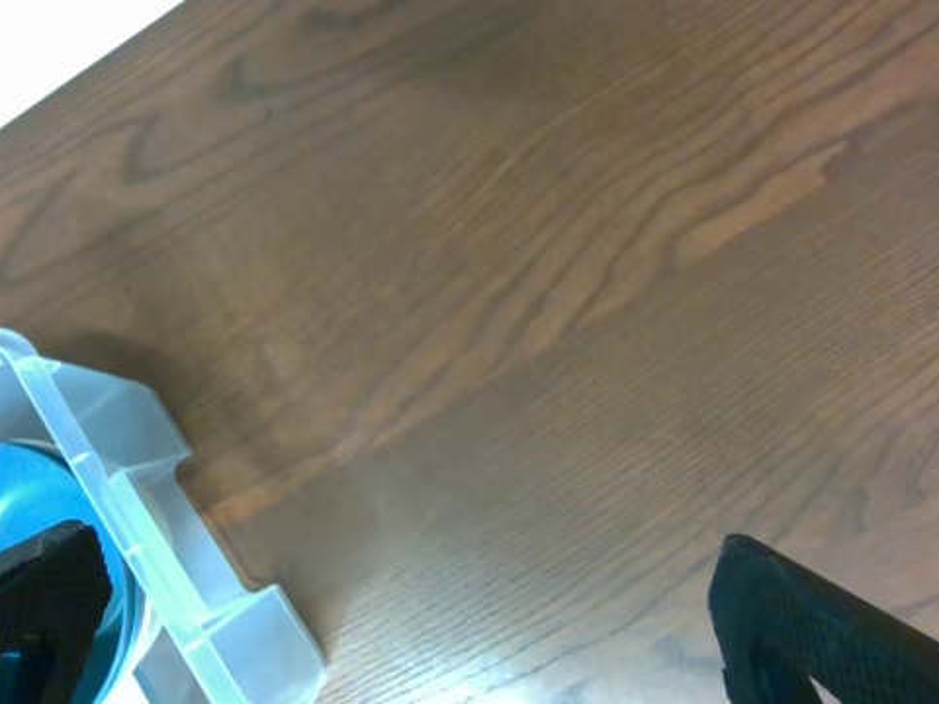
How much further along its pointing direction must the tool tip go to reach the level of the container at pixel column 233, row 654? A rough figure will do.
6 inches

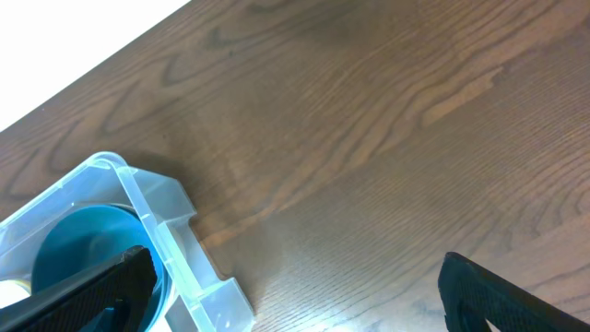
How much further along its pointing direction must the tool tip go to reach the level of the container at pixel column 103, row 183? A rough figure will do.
9 inches

